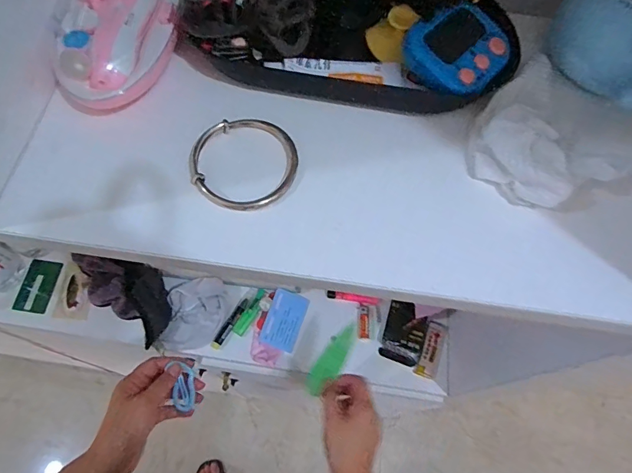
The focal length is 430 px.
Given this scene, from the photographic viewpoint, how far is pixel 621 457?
1385 mm

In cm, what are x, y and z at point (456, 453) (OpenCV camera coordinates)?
(41.3, 64.6, 132.4)

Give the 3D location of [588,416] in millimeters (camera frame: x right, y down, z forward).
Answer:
(840, 557, 1413)

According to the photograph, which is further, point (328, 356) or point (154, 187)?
point (328, 356)

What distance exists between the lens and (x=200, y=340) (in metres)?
0.631

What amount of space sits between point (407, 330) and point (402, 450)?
845mm

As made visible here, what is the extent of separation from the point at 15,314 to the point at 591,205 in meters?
0.751

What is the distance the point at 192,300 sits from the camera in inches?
25.45

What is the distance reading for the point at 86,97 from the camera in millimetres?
266

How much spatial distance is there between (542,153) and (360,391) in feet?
1.212

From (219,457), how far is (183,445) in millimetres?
116

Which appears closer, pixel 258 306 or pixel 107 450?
pixel 107 450

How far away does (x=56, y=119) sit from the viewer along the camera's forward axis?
0.283 m

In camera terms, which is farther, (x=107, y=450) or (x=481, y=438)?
(x=481, y=438)

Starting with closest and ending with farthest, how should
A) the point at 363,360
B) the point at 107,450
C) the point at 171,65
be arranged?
the point at 171,65 → the point at 107,450 → the point at 363,360

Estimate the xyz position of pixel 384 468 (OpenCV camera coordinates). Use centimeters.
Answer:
(19.9, 69.4, 131.4)

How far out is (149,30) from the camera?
291 mm

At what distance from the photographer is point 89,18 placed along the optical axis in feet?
0.977

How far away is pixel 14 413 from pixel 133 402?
1207mm

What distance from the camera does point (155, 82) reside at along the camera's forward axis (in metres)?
0.300

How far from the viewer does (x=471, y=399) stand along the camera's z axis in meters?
1.366

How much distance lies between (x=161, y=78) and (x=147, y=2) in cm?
5.2

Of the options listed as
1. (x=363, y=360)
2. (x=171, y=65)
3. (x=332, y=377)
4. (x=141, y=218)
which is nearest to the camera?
(x=141, y=218)
